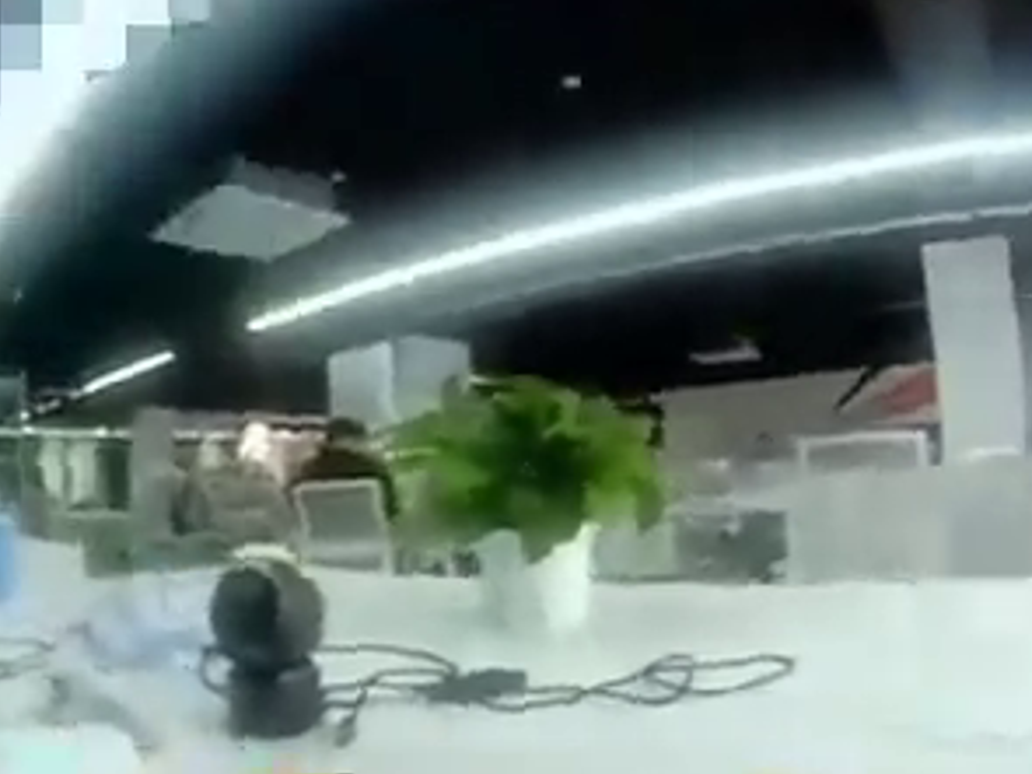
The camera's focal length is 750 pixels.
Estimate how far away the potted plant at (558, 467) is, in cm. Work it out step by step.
True size ≈ 24.7 cm
Edge pixels: (469, 544), (620, 414)
Apparent size = √((620 − 469)² + (544 − 414)²) = 199 px
Depth = focal length × true size ÷ apparent size = 750 × 24.7 ÷ 199 = 93.1 cm
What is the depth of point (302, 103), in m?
3.11
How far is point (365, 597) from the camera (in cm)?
128.1
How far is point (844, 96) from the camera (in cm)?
323.6
